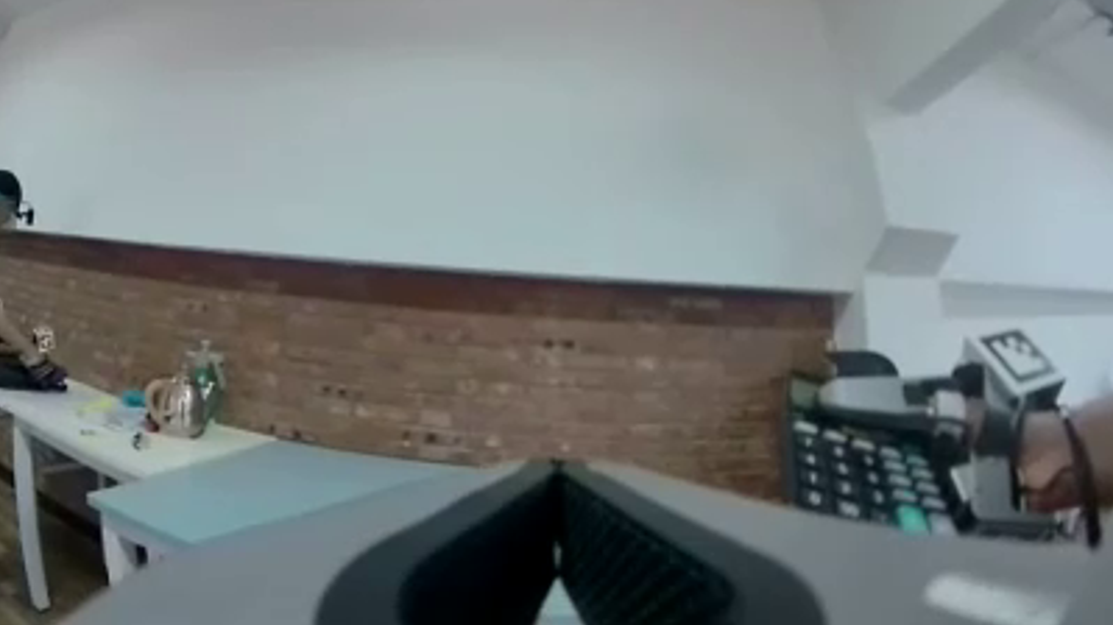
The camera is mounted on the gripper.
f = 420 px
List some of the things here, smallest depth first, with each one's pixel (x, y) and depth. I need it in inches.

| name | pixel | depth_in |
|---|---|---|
| silver kettle | [177, 405] | 42.6 |
| black office chair | [843, 361] | 46.3 |

